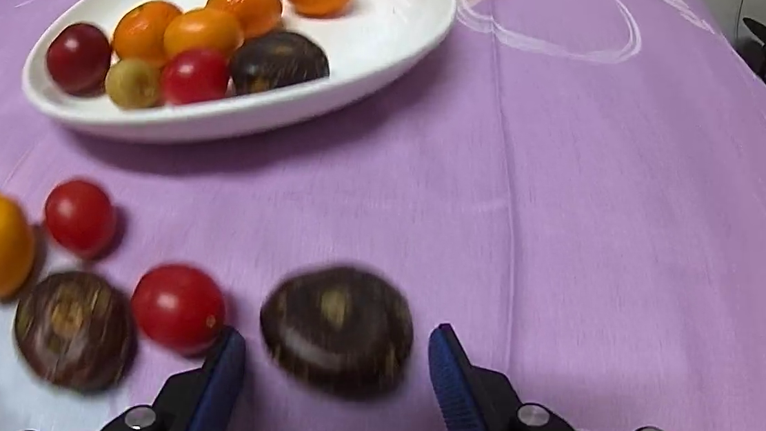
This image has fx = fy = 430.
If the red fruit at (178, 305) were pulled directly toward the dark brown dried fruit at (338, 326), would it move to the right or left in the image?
Right

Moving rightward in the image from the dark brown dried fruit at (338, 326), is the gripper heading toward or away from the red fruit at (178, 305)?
Away from

